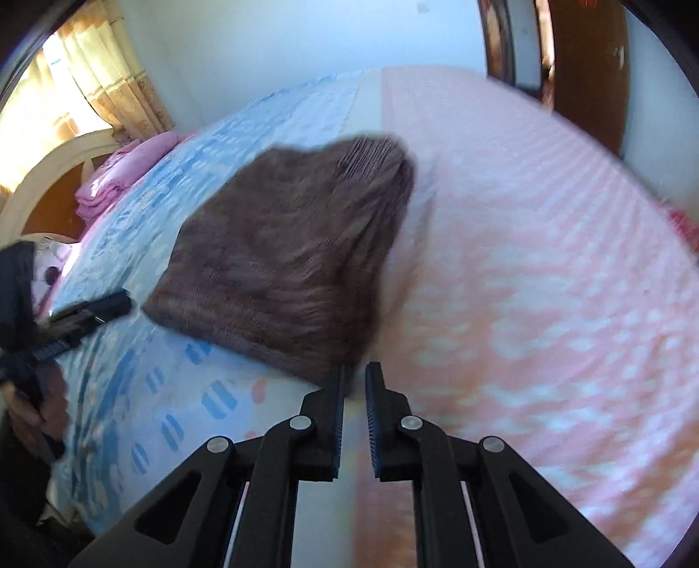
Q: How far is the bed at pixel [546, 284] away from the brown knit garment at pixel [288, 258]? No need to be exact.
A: 0.18 m
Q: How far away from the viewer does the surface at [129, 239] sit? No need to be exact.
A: 0.41 m
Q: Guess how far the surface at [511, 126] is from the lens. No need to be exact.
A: 0.29 m
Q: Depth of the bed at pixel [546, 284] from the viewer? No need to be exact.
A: 0.14 m
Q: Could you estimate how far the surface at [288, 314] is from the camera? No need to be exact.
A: 0.16 m
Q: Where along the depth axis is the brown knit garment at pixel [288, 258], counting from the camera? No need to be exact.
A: 0.18 m
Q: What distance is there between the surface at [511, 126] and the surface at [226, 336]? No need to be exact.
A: 0.46 m
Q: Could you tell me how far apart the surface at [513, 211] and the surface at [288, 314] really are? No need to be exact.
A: 0.20 m
